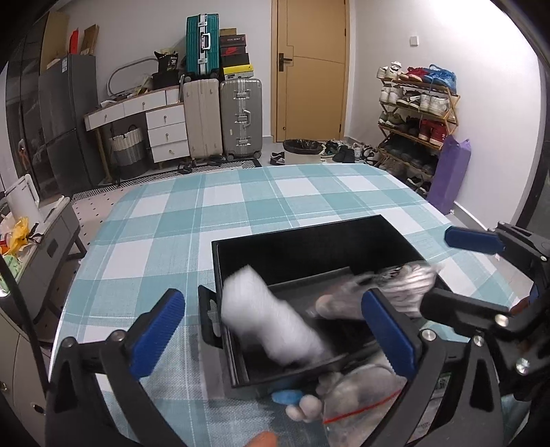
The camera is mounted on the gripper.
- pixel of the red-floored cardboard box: Can't see any red-floored cardboard box
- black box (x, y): x=309, y=241
